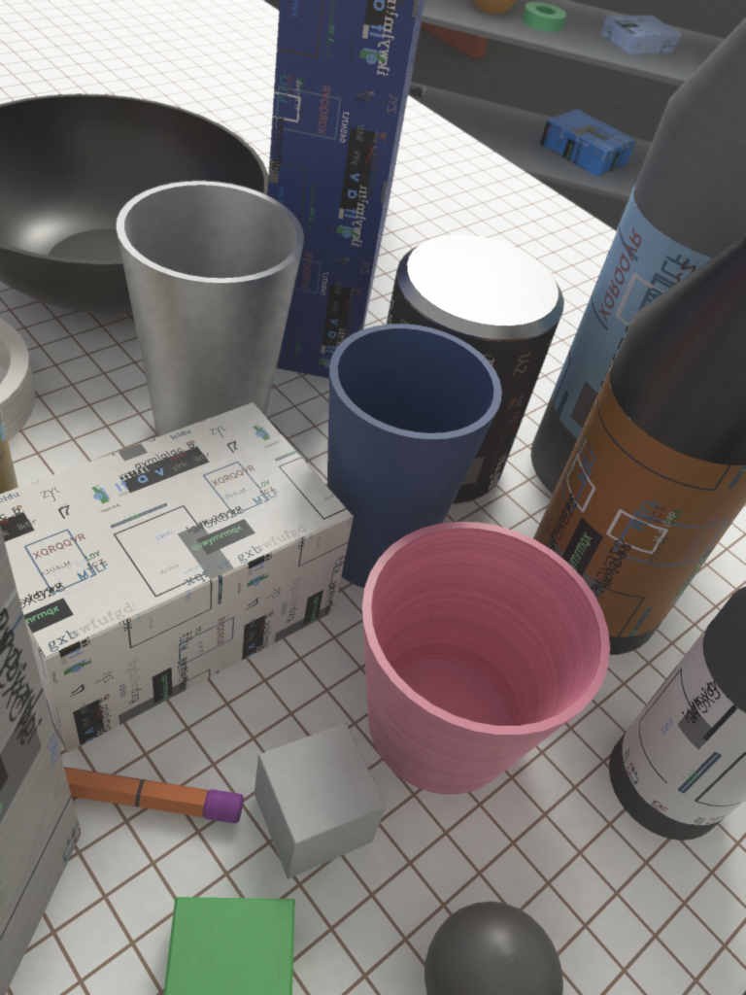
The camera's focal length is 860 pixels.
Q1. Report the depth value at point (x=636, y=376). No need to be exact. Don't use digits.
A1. Two hundred ninety-five millimetres.

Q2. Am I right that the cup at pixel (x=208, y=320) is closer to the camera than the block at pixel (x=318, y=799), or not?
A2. No.

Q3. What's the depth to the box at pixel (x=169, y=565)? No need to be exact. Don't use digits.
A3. Three hundred one millimetres.

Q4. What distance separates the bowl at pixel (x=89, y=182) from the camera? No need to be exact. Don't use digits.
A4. Five hundred forty-three millimetres.

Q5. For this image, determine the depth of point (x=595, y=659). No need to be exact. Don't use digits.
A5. Two hundred ninety-three millimetres.

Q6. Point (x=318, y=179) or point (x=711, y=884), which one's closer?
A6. Point (x=711, y=884).

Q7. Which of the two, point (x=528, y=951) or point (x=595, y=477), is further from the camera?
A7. Point (x=595, y=477).

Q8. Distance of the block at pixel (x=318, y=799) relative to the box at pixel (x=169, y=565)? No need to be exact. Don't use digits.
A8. Ninety-four millimetres.

